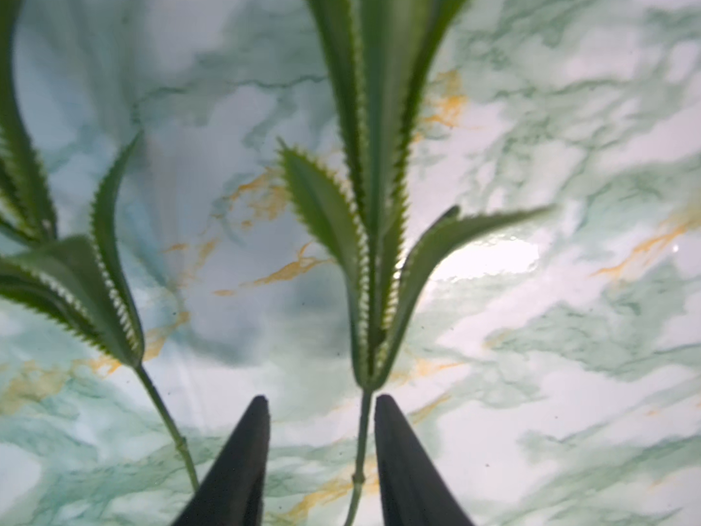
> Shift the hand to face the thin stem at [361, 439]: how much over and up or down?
right 0.7 inches and down 1.4 inches
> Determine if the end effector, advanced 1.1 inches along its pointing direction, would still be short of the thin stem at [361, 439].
no
